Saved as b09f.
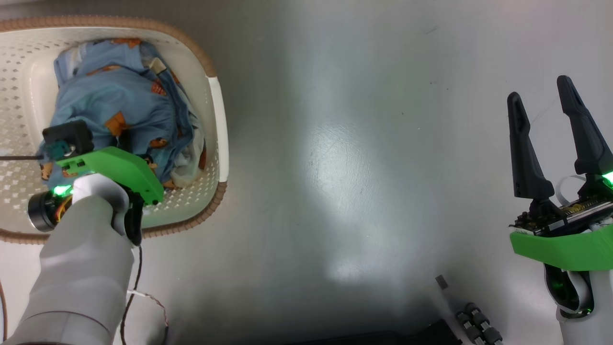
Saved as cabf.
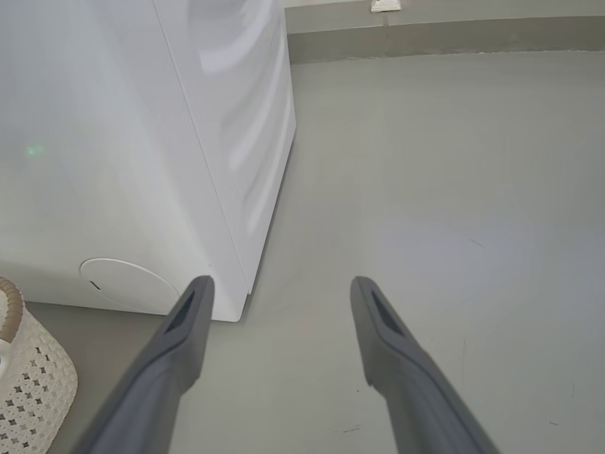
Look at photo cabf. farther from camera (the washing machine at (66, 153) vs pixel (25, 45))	the washing machine at (66, 153)
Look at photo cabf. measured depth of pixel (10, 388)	26.0 centimetres
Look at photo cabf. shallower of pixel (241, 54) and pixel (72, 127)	pixel (72, 127)
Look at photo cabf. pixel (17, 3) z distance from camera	13.9 centimetres
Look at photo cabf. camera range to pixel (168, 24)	20.2 centimetres
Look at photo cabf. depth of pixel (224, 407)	33.8 centimetres
